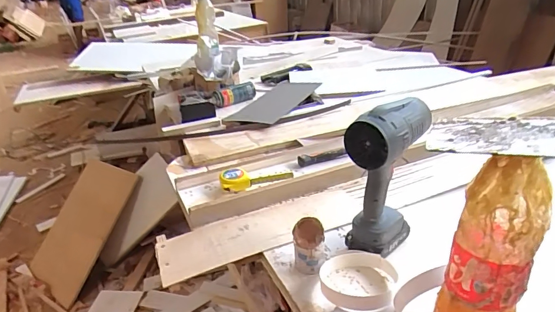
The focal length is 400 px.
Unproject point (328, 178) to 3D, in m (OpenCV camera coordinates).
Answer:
(0.118, 0.052, 0.924)

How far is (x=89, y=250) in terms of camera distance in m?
1.93

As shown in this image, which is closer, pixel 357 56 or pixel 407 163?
pixel 407 163

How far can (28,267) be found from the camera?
1.99 m

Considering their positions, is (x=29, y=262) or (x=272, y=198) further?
(x=29, y=262)

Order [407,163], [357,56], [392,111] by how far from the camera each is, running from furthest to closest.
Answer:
[357,56]
[407,163]
[392,111]

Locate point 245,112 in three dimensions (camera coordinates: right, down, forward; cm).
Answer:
(-12.0, -15.8, 146.7)

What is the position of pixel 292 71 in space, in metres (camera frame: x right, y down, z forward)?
(0.065, -0.362, 1.726)

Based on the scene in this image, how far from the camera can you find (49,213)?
2.39m

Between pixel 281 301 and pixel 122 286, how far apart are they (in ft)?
3.97

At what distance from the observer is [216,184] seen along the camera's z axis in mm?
940

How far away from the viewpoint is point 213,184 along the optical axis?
0.94 metres

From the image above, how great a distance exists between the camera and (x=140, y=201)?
190.3 cm

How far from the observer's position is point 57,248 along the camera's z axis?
6.533ft

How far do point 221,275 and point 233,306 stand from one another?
0.23 m

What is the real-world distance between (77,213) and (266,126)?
4.421 feet

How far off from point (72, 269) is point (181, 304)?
68.9cm

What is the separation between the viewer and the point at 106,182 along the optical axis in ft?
6.49

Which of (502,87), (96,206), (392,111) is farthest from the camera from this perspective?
(96,206)

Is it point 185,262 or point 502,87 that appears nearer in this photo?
point 185,262

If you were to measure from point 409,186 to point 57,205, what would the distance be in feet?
7.55

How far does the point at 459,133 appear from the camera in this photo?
393mm

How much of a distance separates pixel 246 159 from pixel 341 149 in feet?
0.86
